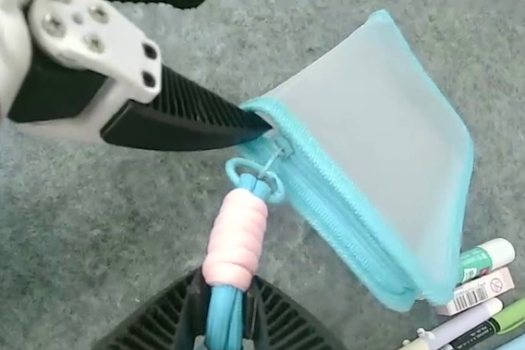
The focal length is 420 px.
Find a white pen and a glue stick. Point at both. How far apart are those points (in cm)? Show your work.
White pen: pixel (433, 340), depth ≈ 29.0 cm
Glue stick: pixel (494, 254), depth ≈ 31.2 cm
Difference across the image ≈ 7.9 cm
Depth difference = 31.2 − 29.0 = 2.2 cm
Straight-line distance = √(difference across the image² + depth difference²) = √(7.9² + 2.2²) = 8.2 cm
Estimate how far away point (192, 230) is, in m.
0.28
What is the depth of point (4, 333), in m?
0.24
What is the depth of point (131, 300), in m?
0.26
